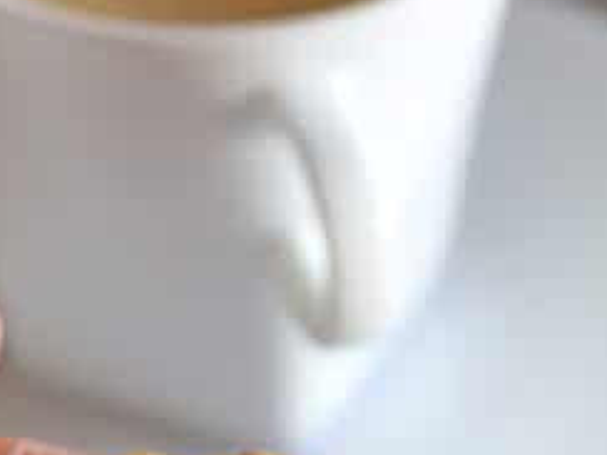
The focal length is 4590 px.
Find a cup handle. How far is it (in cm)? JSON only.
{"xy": [337, 215], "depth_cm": 55.2}
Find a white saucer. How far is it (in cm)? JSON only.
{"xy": [481, 379], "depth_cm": 58.2}
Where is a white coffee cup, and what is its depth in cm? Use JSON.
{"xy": [210, 130], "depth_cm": 54.7}
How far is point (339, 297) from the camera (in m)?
0.558
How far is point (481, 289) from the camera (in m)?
0.602
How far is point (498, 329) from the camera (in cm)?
59.3
